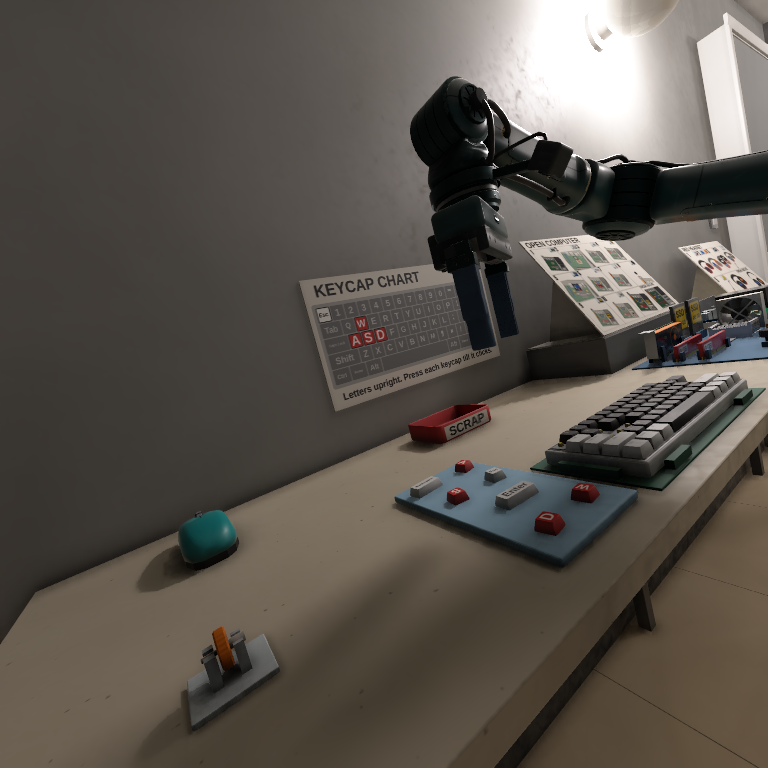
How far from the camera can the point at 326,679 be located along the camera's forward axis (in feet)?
0.698

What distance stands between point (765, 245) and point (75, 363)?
102.38 inches

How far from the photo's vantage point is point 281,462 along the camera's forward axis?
61.1cm

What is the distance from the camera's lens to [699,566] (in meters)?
1.263

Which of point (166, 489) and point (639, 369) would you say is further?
point (639, 369)

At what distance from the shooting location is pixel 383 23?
77.6cm

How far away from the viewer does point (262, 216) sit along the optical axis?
0.618 metres

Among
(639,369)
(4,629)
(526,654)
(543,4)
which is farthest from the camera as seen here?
(543,4)

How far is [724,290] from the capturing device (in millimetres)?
1373

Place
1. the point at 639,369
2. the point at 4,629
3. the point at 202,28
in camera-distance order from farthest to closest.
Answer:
the point at 639,369, the point at 202,28, the point at 4,629

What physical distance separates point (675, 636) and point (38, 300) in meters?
1.617

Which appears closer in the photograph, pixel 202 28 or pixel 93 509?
pixel 93 509

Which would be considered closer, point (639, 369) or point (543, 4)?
point (639, 369)

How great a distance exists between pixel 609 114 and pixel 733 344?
0.993m

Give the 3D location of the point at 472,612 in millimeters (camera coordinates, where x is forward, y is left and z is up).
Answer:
(234, -56, -146)

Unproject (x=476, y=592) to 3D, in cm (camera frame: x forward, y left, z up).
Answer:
(25.0, -6.3, -14.2)

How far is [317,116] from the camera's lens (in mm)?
683

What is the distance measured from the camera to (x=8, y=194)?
0.455m

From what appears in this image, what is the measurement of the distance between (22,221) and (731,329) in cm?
125.9

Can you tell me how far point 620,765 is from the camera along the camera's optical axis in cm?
79.3

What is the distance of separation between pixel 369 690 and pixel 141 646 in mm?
207

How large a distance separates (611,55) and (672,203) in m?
1.350

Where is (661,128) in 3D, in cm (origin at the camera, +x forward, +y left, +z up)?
(148.3, -112.2, 103.3)
